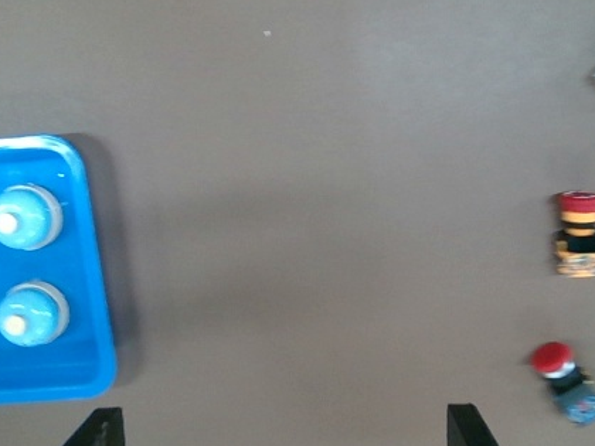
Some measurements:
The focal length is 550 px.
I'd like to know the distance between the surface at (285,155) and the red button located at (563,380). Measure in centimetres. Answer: 34.4 cm
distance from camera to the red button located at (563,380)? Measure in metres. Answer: 0.516 m
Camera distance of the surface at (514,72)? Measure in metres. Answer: 0.493 m
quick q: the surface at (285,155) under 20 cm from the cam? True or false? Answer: false
